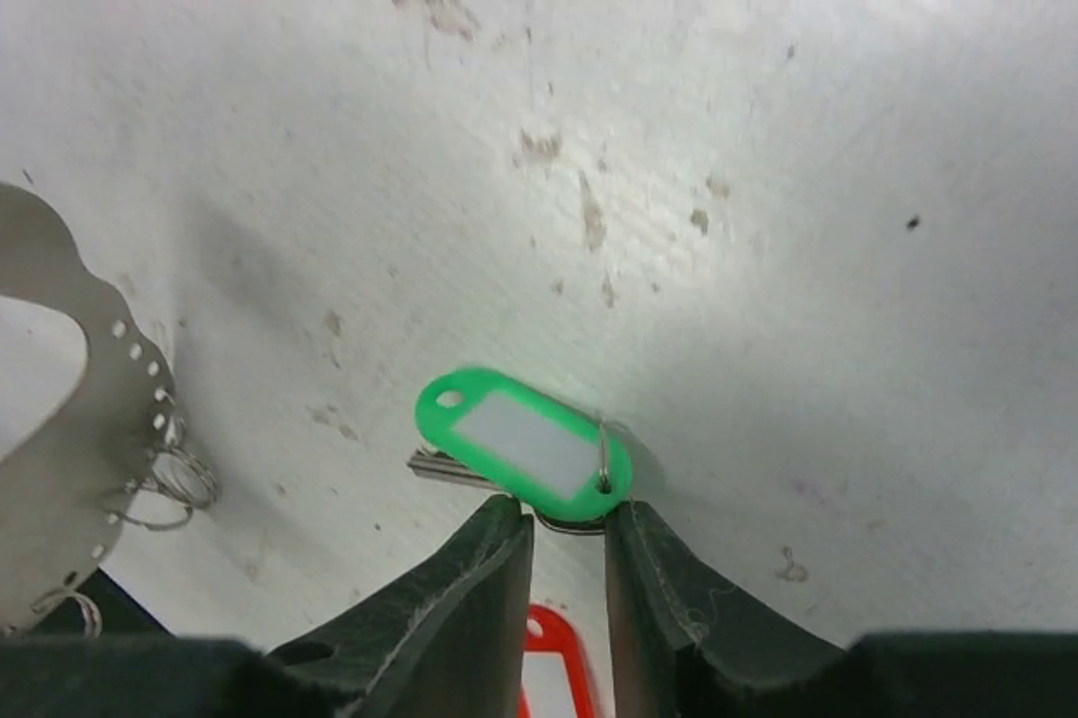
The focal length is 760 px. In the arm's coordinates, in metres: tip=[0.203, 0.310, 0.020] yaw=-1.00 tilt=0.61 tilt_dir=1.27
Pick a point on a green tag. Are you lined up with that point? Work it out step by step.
Green tag: pixel (522, 437)
Going straight down, the gripper lands at: (565, 507)
Error right in the image ≈ -0.012 m
Error up in the image ≈ 0.010 m
Image right, in the arm's axes = (cos(yaw), sin(yaw)) = (cos(-1.00), sin(-1.00)) = (0.540, -0.841)
Image up, in the arm's axes = (-sin(yaw), cos(yaw)) = (0.841, 0.540)
Move = error right · image right + error up · image up = -0.012 · (0.540, -0.841) + 0.010 · (0.841, 0.540) = (0.002, 0.015) m
Goal = tip + move = (0.203, 0.310) + (0.002, 0.015) = (0.205, 0.325) m
Distance to move = √(0.002² + 0.015²) = 0.015 m
Lined up (within 0.02 m)? 0.015 < 0.02, so yes
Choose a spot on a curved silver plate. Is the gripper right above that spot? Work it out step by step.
Curved silver plate: pixel (16, 538)
Going straight down, the gripper lands at: (565, 507)
Error right in the image ≈ -0.124 m
Error up in the image ≈ -0.020 m
Image right, in the arm's axes = (cos(yaw), sin(yaw)) = (cos(-1.00), sin(-1.00)) = (0.540, -0.841)
Image up, in the arm's axes = (-sin(yaw), cos(yaw)) = (0.841, 0.540)
Move = error right · image right + error up · image up = -0.124 · (0.540, -0.841) + (-0.020) · (0.841, 0.540) = (-0.084, 0.093) m
Goal = tip + move = (0.203, 0.310) + (-0.084, 0.093) = (0.119, 0.403) m
Distance to move = √((-0.084)² + 0.093²) = 0.125 m
Lined up (within 0.02 m)? 0.125 ≥ 0.02, so no
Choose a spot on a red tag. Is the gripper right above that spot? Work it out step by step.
Red tag: pixel (557, 684)
Going straight down, the gripper lands at: (565, 507)
Error right in the image ≈ -0.008 m
Error up in the image ≈ -0.059 m
Image right, in the arm's axes = (cos(yaw), sin(yaw)) = (cos(-1.00), sin(-1.00)) = (0.540, -0.841)
Image up, in the arm's axes = (-sin(yaw), cos(yaw)) = (0.841, 0.540)
Move = error right · image right + error up · image up = -0.008 · (0.540, -0.841) + (-0.059) · (0.841, 0.540) = (-0.054, -0.025) m
Goal = tip + move = (0.203, 0.310) + (-0.054, -0.025) = (0.149, 0.285) m
Distance to move = √((-0.054)² + (-0.025)²) = 0.060 m
Lined up (within 0.02 m)? 0.060 ≥ 0.02, so no
